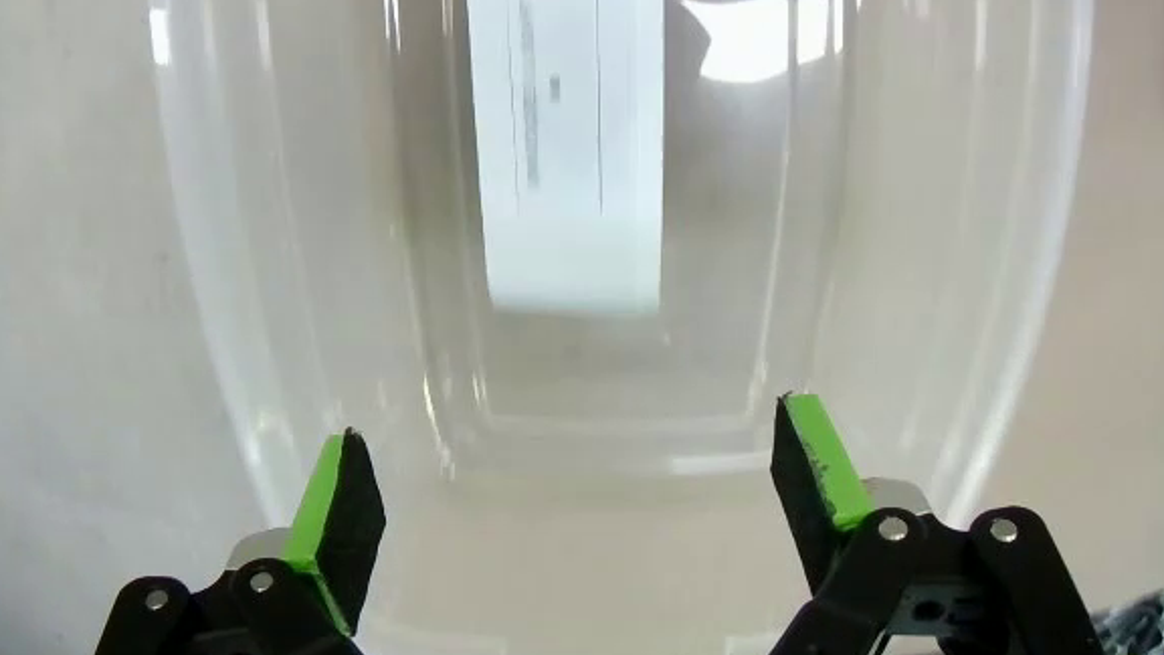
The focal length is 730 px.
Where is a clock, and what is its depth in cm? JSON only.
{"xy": [562, 57], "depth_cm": 17.5}
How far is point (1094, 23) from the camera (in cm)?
21.7
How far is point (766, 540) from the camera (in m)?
0.323
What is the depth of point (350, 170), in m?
0.264
